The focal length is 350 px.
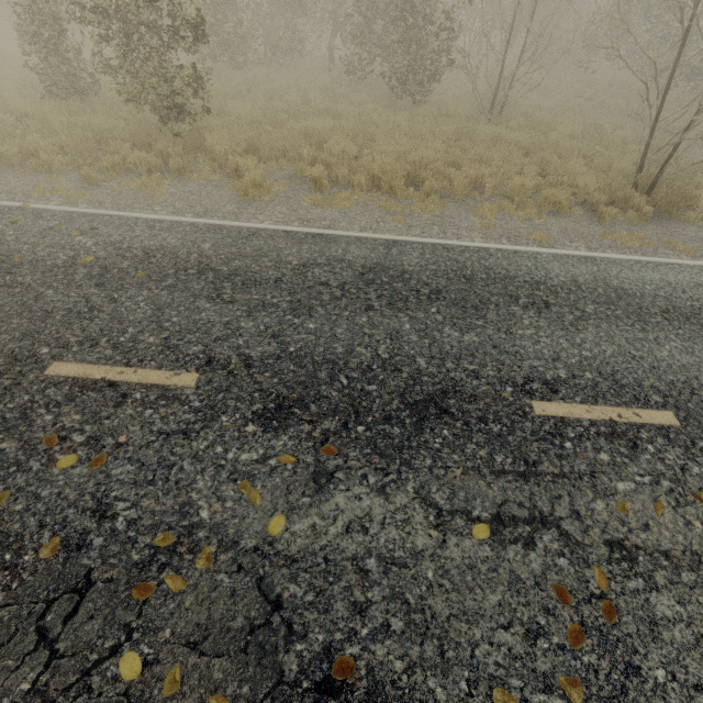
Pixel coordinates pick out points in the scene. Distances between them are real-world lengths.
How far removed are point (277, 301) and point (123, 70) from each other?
7995 mm

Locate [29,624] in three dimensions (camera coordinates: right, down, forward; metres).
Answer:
(-2.05, 1.73, 2.23)

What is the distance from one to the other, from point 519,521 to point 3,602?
3.68 meters

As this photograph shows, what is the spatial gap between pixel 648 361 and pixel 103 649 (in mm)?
5791

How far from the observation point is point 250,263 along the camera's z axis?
17.2ft

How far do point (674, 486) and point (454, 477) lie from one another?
6.57 feet

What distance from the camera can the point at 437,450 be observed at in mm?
3230

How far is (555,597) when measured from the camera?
2.51 meters

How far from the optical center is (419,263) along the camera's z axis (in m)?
5.59

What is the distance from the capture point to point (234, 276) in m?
4.96

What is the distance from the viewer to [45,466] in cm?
290

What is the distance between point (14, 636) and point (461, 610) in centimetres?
287

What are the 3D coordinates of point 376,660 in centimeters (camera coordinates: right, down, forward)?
(16, 196, 222)

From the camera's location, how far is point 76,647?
7.14ft

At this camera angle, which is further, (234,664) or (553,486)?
(553,486)

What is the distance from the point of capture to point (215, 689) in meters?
2.09

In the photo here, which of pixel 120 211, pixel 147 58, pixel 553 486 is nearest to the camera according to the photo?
pixel 553 486

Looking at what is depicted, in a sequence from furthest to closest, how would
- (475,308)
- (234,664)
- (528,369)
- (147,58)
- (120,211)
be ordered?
(147,58), (120,211), (475,308), (528,369), (234,664)

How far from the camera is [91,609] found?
230cm

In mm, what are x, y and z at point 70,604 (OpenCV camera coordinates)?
(-1845, 1664, 2311)

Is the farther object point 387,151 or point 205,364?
point 387,151

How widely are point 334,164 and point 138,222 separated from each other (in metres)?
4.71

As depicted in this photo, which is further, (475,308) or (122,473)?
(475,308)
